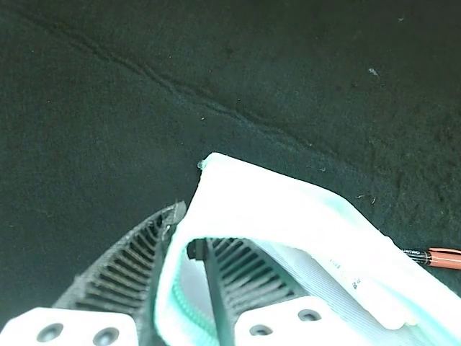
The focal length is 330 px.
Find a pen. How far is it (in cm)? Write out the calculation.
Position in the image: (436, 256)
Edges: (431, 266), (433, 248)
Size in the image = √((433 − 431)² + (266 − 248)²) = 18 px
Real size ≈ 1.3 cm
Distance = focal length × real size / size in the image = 330 × 1.3 / 18 = 23.8 cm
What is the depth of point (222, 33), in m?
0.27
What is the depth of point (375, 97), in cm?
25.2
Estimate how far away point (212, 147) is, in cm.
26.3
